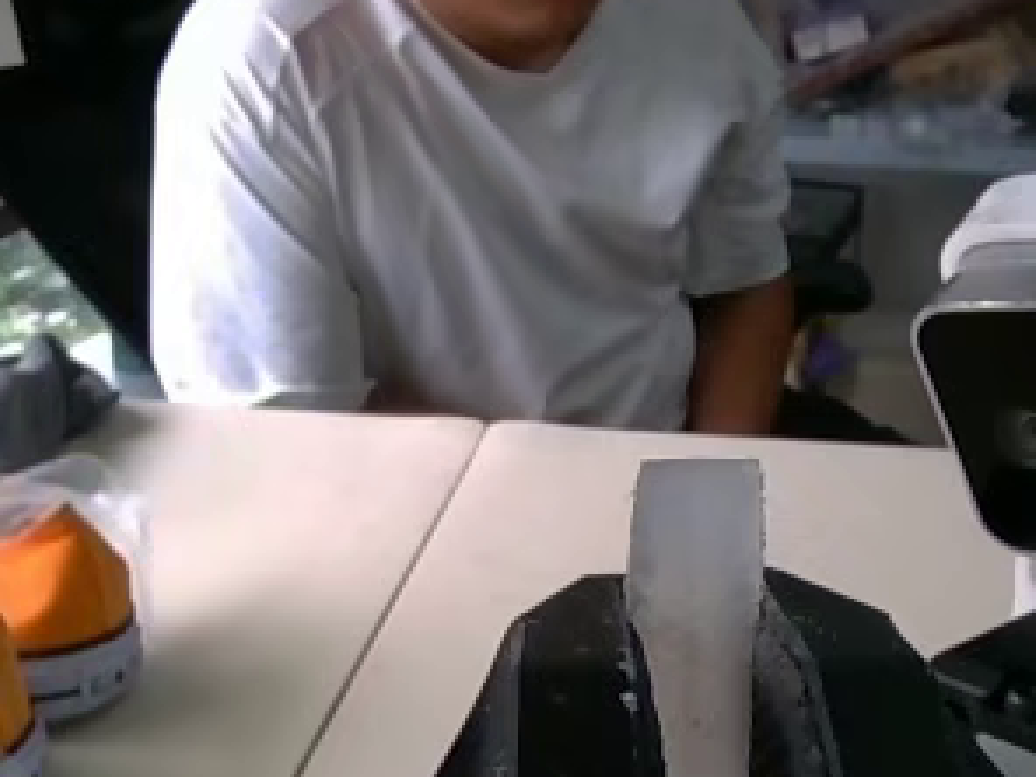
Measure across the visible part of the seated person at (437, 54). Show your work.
Actual size ≈ 41.1 cm
Opposite edges: (169, 54), (771, 54)
Size in pixels = 771 - 169 = 602 px
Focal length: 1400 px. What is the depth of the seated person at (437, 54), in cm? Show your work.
Distance from the camera = focal length · actual size / size in pixels = 1400 · 41.1 / 602 = 95.6 cm
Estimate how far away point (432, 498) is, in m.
0.660
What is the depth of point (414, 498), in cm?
66.0
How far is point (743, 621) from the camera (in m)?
0.093
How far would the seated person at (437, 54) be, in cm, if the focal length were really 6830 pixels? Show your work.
Distance from the camera = focal length · actual size / size in pixels = 6830 · 41.1 / 602 = 466.3 cm
